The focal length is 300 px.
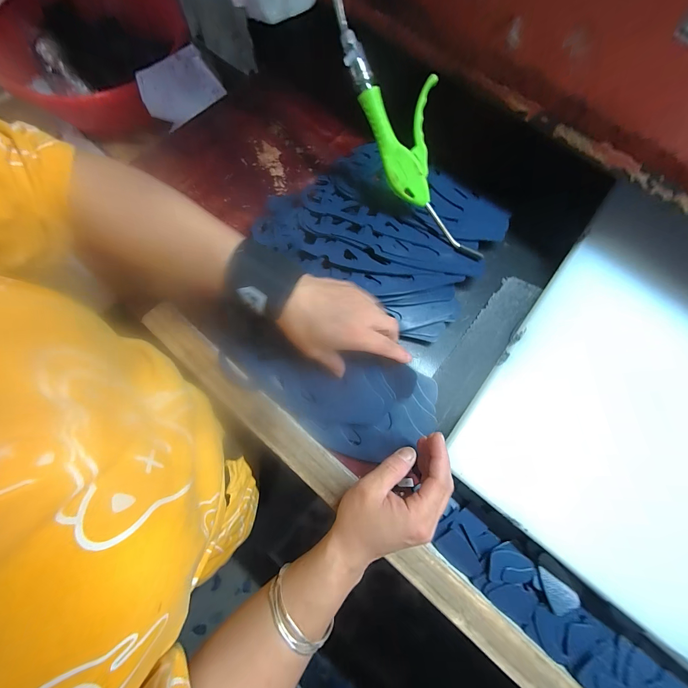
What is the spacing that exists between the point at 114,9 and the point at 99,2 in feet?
0.12

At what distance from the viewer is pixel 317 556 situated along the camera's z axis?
24.7cm

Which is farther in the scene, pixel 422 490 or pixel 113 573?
pixel 422 490

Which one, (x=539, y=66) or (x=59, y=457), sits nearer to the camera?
(x=59, y=457)

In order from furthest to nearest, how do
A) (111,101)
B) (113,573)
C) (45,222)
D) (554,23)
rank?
(111,101) → (554,23) → (45,222) → (113,573)

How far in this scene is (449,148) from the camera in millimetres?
427

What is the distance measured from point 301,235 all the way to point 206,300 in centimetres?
13.8

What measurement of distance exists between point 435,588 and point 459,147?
0.53 meters

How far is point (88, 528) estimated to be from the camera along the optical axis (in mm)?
150

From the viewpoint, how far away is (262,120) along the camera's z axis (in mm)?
464

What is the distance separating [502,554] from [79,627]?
0.32 meters

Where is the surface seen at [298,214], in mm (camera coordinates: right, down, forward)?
(-58, -167, 385)

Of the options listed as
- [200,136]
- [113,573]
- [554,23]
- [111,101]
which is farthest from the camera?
[111,101]

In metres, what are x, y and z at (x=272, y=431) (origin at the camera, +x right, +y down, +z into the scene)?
(-0.074, 0.090, 0.306)

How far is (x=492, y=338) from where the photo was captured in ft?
1.16

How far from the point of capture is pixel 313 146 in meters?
0.45

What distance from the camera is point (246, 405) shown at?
0.32m

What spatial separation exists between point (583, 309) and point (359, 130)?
458 mm

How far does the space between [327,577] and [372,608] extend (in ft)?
3.35

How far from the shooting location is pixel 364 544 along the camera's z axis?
0.23 metres

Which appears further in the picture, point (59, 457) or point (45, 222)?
point (45, 222)

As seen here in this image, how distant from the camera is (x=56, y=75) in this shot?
673 mm

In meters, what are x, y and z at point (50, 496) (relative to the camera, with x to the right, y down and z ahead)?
(-0.143, 0.074, 0.144)
